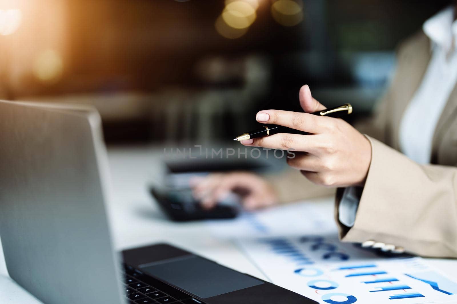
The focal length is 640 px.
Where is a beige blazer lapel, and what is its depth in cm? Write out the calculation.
Location: (407, 80)
Opposite edges: (389, 143), (422, 31)
Size in the image = √((422 - 389)² + (143 - 31)²) = 117 px
Actual size ≈ 19.5 cm
Distance from the camera = focal length × actual size / size in the image = 640 × 19.5 / 117 = 106.7 cm
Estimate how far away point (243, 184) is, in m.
1.013
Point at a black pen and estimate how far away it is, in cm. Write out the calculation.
Location: (288, 130)
Opposite edges: (234, 140), (352, 107)
Size in the image = √((352 - 234)² + (140 - 107)²) = 123 px
Actual size ≈ 12.5 cm
Distance from the camera = focal length × actual size / size in the image = 640 × 12.5 / 123 = 65.0 cm
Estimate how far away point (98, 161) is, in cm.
47.1
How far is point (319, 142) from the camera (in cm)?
65.2
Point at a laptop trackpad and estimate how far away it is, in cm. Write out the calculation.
Location: (200, 276)
Opposite edges: (139, 266), (262, 283)
Size in the image = √((262 - 139)² + (283 - 266)²) = 124 px
Actual size ≈ 12.8 cm
Distance from the camera = focal length × actual size / size in the image = 640 × 12.8 / 124 = 66.1 cm
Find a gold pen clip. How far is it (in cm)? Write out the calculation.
Location: (338, 109)
Opposite edges: (319, 113), (352, 107)
Size in the image = √((352 - 319)² + (113 - 107)²) = 34 px
Actual size ≈ 3.6 cm
Distance from the camera = focal length × actual size / size in the image = 640 × 3.6 / 34 = 67.8 cm
